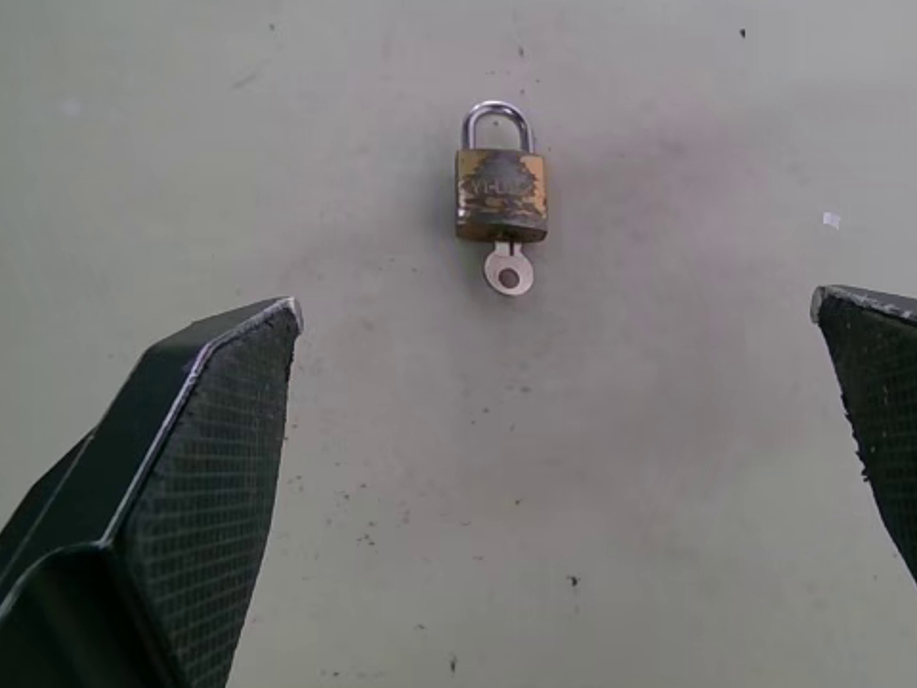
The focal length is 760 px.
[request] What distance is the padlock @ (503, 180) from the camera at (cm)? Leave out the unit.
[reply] 19.9
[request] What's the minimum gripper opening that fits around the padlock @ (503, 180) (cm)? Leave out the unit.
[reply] 2.4
